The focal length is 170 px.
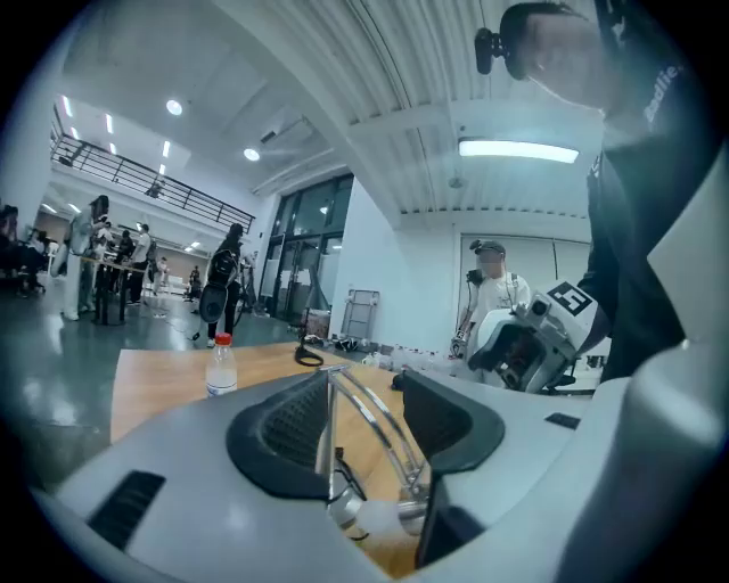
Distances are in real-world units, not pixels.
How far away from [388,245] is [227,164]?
19.684ft

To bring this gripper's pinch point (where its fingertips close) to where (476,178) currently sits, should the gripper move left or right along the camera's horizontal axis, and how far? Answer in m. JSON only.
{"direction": "right", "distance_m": 1.497}

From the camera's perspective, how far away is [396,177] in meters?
2.122

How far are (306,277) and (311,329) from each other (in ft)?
5.316

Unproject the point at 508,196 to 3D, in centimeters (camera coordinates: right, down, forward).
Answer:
(217.0, -140.4, 194.2)

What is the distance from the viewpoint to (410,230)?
10.087 feet

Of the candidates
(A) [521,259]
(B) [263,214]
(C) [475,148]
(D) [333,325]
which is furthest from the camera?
(B) [263,214]

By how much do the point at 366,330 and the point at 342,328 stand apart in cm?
50.9

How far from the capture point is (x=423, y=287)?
111.66 inches

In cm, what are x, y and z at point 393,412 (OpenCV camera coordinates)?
(9.6, 40.5, 48.9)

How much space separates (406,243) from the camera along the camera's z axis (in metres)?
3.077

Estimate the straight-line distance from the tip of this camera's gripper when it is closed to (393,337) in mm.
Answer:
2931

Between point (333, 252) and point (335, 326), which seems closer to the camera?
point (335, 326)

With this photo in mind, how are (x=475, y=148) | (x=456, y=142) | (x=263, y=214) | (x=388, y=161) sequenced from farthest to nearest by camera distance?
(x=263, y=214), (x=388, y=161), (x=456, y=142), (x=475, y=148)

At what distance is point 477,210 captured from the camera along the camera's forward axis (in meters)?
2.499

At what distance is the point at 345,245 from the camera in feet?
11.945

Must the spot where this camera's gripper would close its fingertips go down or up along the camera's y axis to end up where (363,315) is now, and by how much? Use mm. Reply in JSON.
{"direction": "down", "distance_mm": 430}

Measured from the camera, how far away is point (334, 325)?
3.405 metres

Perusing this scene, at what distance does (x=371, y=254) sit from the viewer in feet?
10.957

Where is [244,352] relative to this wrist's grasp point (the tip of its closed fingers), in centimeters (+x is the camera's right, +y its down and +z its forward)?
(-60.5, 26.1, 61.8)

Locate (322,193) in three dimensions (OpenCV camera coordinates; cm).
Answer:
(-128.3, -301.9, 487.3)

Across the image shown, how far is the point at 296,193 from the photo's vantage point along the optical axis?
215.07 inches

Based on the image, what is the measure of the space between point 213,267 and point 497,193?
3841 millimetres

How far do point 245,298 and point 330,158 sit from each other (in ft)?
15.738

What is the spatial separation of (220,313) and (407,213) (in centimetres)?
330.9

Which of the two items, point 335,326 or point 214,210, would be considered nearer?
point 335,326

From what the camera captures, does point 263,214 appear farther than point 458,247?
Yes
